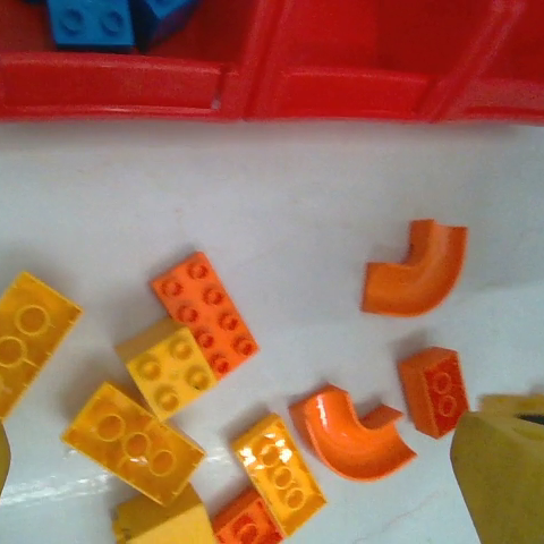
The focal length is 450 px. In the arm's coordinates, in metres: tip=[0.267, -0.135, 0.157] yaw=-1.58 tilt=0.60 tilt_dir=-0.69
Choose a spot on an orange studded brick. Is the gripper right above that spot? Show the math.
Orange studded brick: at (206, 312)
Where the gripper would land: (132, 357)
Gap right in the image ≈ 0.044 m
Gap up in the image ≈ 0.015 m
Image right, in the arm's axes = (cos(yaw), sin(yaw)) = (cos(-1.58), sin(-1.58)) = (-0.009, -1.000)
Image up, in the arm's axes = (-sin(yaw), cos(yaw)) = (1.000, -0.009)
Move = gap right × image right + gap up × image up = 0.044 × (-0.009, -1.000) + 0.015 × (1.000, -0.009) = (0.015, -0.044) m
Target = tip + move = (0.267, -0.135) + (0.015, -0.044) = (0.282, -0.179) m
Length of the move = √(0.015² + (-0.044)²) = 0.046 m
Lined up (within 0.02 m)? 0.046 ≥ 0.02, so no
